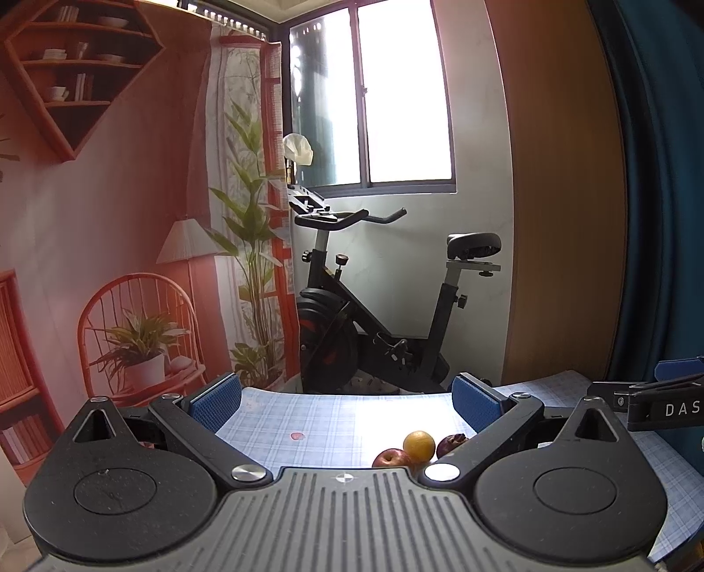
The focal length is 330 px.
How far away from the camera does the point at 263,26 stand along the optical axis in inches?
48.81

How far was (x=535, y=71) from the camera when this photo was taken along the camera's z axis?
0.55m

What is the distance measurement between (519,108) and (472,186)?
68.7 centimetres

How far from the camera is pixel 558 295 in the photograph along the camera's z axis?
2.206 ft

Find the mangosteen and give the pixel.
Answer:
[451,444]

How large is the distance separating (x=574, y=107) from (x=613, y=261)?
14.55 inches

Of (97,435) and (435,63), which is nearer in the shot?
(97,435)

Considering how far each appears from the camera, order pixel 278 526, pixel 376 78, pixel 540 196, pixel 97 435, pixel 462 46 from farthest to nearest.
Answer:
pixel 376 78
pixel 462 46
pixel 540 196
pixel 97 435
pixel 278 526

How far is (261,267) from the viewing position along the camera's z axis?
1.12m

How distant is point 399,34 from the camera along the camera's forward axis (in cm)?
123.0

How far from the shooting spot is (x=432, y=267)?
55.45 inches

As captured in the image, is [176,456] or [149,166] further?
[149,166]

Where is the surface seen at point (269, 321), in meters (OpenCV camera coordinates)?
(-0.314, 0.084, 1.186)

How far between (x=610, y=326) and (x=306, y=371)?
1238mm

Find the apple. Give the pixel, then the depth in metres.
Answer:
(392,458), 0.442 metres

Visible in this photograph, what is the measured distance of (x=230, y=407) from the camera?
0.382 ft

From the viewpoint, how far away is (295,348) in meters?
1.34

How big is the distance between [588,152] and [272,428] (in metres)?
0.91

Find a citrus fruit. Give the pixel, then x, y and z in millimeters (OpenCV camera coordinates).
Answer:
[419,445], at (101, 227, 471)

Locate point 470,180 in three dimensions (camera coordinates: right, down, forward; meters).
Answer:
(0.492, -0.506, 1.273)
